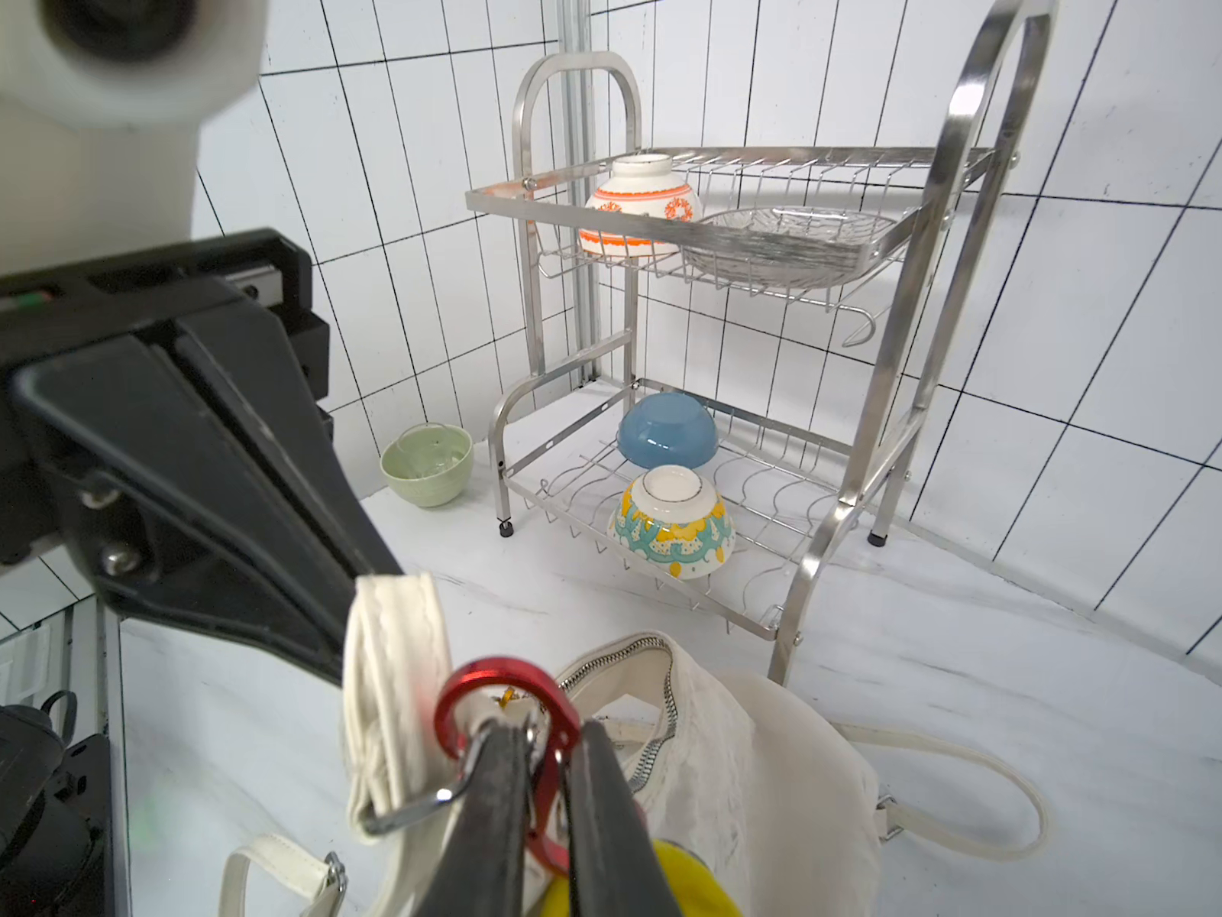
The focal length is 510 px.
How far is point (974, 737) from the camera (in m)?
0.37
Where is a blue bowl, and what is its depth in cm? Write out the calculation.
Pixel: (667, 431)
Edge pixels: (619, 431), (715, 428)
Apparent span = √((715 - 619)² + (431 - 428)²) = 96 px
True span ≈ 10.4 cm
Depth = focal length × true span / apparent span = 510 × 10.4 / 96 = 55.2 cm
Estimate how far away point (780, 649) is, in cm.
36.8
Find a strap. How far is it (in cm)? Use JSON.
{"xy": [900, 816], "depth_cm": 34.0}
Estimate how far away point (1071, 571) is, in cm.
46.6
